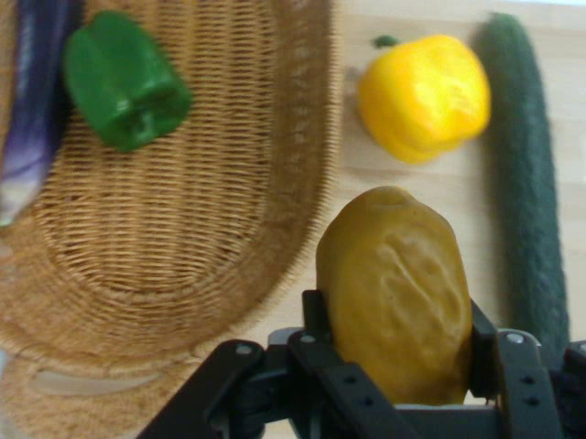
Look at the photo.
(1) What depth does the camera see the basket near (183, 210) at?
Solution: 40.1 cm.
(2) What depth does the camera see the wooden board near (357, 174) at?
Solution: 40.4 cm.
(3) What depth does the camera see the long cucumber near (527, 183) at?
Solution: 36.1 cm.
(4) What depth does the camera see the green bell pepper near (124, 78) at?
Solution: 35.1 cm.
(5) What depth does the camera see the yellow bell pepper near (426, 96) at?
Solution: 34.3 cm.
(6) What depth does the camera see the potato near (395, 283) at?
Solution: 14.9 cm.
